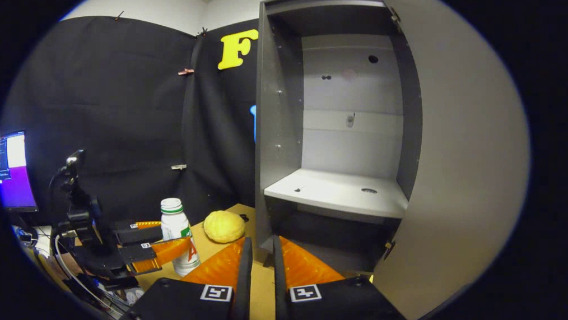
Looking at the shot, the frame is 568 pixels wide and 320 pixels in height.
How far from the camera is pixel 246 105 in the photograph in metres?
0.850

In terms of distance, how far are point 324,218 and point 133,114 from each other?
3.471ft

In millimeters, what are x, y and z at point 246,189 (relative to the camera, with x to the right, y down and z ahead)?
(-188, 170, 891)

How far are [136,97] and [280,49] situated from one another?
0.823 m

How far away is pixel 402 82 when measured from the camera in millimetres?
444

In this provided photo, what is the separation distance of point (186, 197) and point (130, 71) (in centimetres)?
95.2

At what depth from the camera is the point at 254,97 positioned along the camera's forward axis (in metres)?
0.832

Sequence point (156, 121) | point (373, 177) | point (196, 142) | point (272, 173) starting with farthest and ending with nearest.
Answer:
point (196, 142), point (156, 121), point (373, 177), point (272, 173)

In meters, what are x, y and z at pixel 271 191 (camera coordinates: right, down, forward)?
(-0.027, 0.083, 0.404)

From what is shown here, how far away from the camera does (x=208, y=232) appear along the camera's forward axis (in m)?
0.549

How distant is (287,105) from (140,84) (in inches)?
34.50

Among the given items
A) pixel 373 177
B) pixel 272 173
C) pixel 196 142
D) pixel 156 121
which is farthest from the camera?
pixel 196 142

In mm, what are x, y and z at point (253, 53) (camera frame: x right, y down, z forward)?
(-148, -660, 814)

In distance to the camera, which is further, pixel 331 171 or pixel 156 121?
pixel 156 121

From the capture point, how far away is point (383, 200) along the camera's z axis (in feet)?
1.135

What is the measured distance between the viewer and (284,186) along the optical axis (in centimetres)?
43.5

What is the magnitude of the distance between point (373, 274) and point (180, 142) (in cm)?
115.0

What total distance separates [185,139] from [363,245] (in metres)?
1.062

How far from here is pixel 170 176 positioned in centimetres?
88.6

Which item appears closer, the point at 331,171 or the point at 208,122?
the point at 331,171

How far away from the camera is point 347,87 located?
549mm

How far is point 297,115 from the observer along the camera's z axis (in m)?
0.564
